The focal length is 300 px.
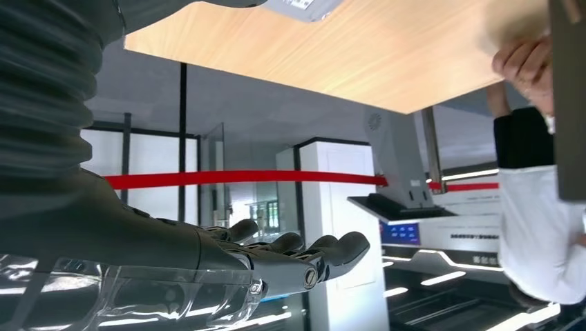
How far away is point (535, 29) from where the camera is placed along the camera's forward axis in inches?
15.56

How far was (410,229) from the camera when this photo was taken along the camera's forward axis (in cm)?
574.4

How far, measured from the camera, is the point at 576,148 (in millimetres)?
213

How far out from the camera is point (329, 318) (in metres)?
2.873

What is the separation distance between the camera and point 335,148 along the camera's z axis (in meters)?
3.166

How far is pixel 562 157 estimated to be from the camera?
221mm

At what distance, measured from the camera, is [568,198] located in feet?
0.699
